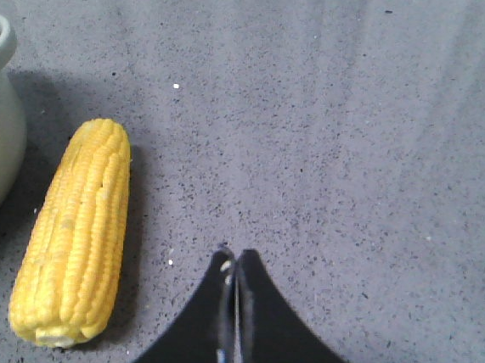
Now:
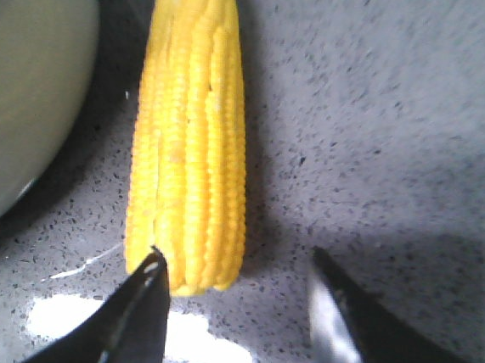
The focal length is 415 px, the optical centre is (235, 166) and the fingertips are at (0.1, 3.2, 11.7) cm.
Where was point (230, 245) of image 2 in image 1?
[101, 291]
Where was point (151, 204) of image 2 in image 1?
[41, 256]
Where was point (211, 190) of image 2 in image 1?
[92, 249]
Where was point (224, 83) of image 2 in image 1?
[113, 185]
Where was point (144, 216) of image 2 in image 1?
[33, 266]
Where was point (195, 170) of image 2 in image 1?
[81, 233]
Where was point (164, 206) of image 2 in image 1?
[51, 257]
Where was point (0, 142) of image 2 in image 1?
out of view
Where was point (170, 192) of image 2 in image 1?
[58, 248]
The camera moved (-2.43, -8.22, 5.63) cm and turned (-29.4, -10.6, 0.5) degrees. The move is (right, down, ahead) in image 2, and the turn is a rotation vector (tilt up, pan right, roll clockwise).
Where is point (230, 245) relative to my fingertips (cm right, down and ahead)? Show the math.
Match in image 1: (101, 291)
Lens distortion: small
Corrected for the turn = (101, 291) rotated by (29.4, 10.6, -0.5) degrees = (185, 73)
Parallax in y = 73 - 245 = -172 px
Pixels from centre = 73 - 166 = -93 px
Depth = (focal length * move down - pixels from centre * move ahead) / parallax = (415 * (-8.22) - (-93) * 5.63) / (-172) = (-3411.3 - (-523.59)) / (-172) = -2887.71 / (-172) = 16.8 cm
Right of the camera = (x - centre x) * depth / focal length = (230 - 235) * 16.8 / 415 = -0.2 cm
Down from the camera = (y - centre y) * depth / focal length = (245 - 166) * 16.8 / 415 = 3.2 cm
Offset = (right, down, depth) - fingertips = (-0.2, 3.2, 16.8) - (0.1, 3.2, 11.7) = (-0.3, 0.0, 5.1) cm
Between the fingers? no
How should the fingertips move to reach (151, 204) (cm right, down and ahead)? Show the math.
Match in image 1: (41, 256)
Lens distortion: small
Corrected for the turn = (41, 256) rotated by (29.4, 10.6, -0.5) degrees = (126, 40)
Parallax in y = 40 - 204 = -164 px
Pixels from centre = 40 - 166 = -126 px
Depth = (focal length * move down - pixels from centre * move ahead) / parallax = (415 * (-8.22) - (-126) * 5.63) / (-164) = (-3411.3 - (-709.38)) / (-164) = -2701.92 / (-164) = 16.5 cm
Right of the camera = (x - centre x) * depth / focal length = (151 - 235) * 16.5 / 415 = -3.3 cm
Down from the camera = (y - centre y) * depth / focal length = (204 - 166) * 16.5 / 415 = 1.5 cm
Offset = (right, down, depth) - fingertips = (-3.3, 1.5, 16.5) - (0.1, 3.2, 11.7) = (-3.4, -1.7, 4.8) cm
Between the fingers? no
